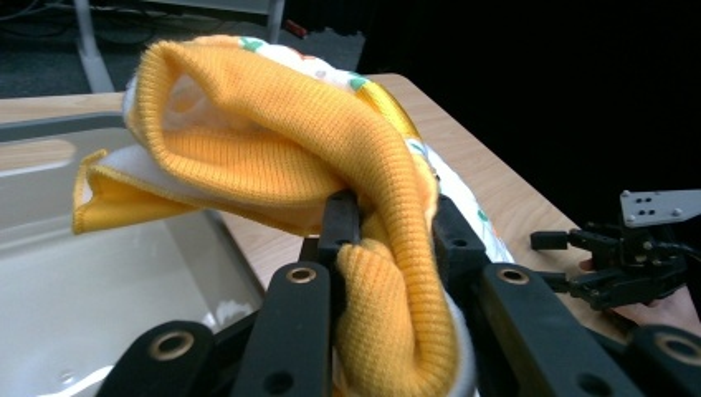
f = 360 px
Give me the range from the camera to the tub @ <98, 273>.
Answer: It's 257 mm away.
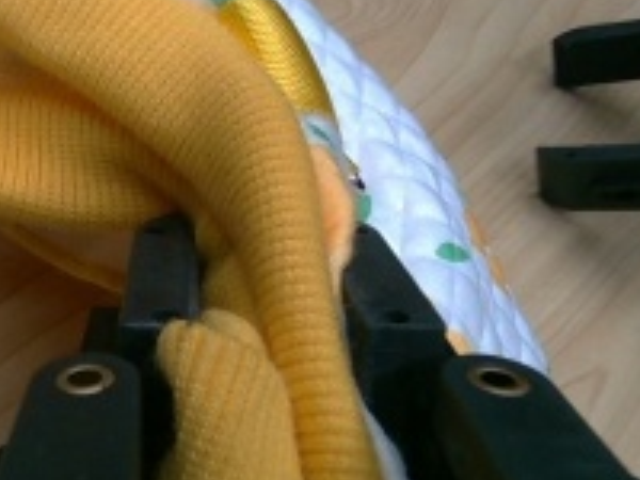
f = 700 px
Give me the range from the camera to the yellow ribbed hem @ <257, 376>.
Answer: It's 76 mm away.
